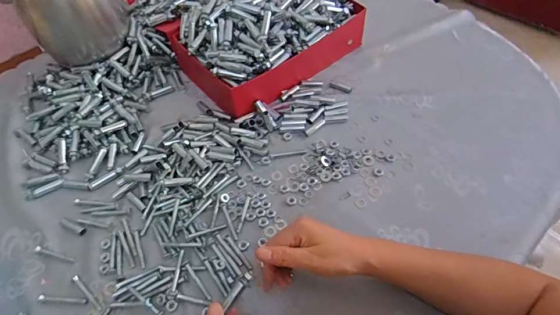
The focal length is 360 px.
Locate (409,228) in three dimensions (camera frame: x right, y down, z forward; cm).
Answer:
(17.3, 9.5, 47.5)

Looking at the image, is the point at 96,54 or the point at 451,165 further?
the point at 96,54

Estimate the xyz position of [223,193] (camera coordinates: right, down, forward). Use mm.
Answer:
(-80, 51, 507)

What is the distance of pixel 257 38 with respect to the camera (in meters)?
0.545

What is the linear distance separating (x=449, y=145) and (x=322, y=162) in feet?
0.653

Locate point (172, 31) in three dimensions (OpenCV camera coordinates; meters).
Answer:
(-0.186, -0.219, 0.620)

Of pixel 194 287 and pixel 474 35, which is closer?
pixel 194 287

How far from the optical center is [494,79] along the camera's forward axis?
0.628m

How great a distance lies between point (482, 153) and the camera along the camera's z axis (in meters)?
0.534

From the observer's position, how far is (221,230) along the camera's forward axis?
477 millimetres

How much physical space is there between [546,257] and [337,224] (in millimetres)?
1000

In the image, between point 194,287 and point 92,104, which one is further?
point 92,104

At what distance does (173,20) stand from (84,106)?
21.7 centimetres

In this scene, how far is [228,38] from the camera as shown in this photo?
22.19 inches

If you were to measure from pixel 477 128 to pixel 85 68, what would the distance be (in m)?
0.676

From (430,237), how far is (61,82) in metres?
0.652

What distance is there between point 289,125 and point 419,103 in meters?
0.224

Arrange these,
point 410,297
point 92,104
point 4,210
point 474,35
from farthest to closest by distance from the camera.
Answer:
1. point 474,35
2. point 92,104
3. point 4,210
4. point 410,297

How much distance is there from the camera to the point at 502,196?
492mm

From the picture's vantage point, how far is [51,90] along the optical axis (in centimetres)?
62.5

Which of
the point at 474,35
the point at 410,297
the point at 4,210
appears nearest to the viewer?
the point at 410,297

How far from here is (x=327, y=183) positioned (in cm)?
51.6

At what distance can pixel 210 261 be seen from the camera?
1.486ft
